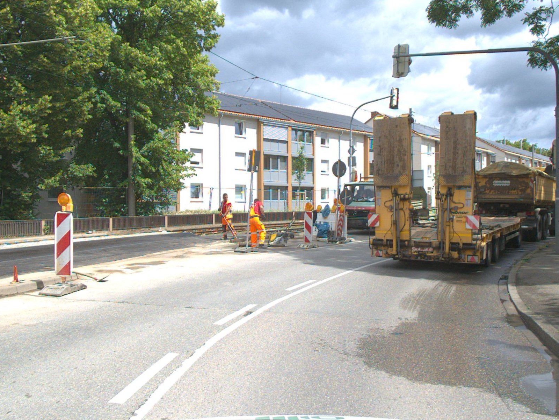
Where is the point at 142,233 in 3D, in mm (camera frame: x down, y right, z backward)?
(1012, -6203, -25511)

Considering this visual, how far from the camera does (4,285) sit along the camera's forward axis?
30.3 feet

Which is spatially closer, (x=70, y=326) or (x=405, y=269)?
(x=70, y=326)

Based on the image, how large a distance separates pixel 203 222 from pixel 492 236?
20.2 m

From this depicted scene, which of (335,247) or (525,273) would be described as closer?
(525,273)

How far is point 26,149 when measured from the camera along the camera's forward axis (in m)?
23.4

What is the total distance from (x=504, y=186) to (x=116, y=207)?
64.6 ft

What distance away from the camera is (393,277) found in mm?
11819

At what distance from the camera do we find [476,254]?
12465 mm

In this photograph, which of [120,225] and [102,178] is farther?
[102,178]

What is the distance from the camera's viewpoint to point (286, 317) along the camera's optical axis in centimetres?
778

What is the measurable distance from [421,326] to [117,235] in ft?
60.9

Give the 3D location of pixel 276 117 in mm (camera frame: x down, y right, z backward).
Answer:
(-7977, -300, -51216)

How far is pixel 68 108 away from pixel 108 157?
18.0 ft

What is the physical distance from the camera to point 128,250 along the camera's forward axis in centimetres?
1677

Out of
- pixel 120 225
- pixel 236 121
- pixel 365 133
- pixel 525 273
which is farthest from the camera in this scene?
pixel 365 133

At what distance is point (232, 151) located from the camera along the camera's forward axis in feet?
154

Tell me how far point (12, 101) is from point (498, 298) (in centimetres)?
2083

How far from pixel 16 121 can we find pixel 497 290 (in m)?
19.0

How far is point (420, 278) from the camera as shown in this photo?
1170 cm

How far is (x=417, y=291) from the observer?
10201 millimetres

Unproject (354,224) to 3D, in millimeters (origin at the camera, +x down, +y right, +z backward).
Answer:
(616, 3420, -25819)

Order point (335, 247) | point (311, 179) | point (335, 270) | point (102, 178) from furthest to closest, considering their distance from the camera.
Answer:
point (311, 179), point (102, 178), point (335, 247), point (335, 270)
